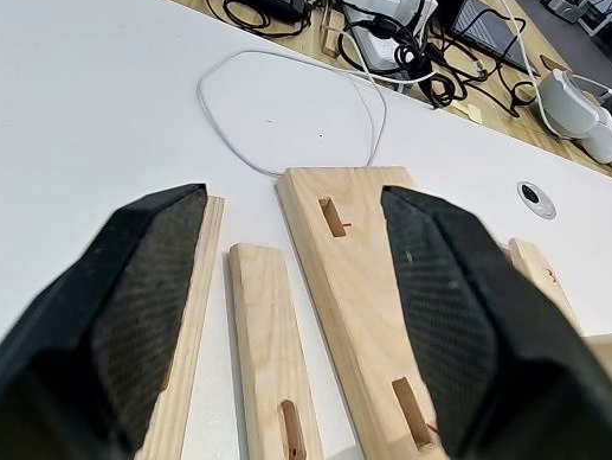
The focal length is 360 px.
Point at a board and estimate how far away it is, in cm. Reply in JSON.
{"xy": [279, 413], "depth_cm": 19.3}
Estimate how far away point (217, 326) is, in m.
0.223
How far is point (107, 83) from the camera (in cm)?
30.5
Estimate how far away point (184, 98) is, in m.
0.329
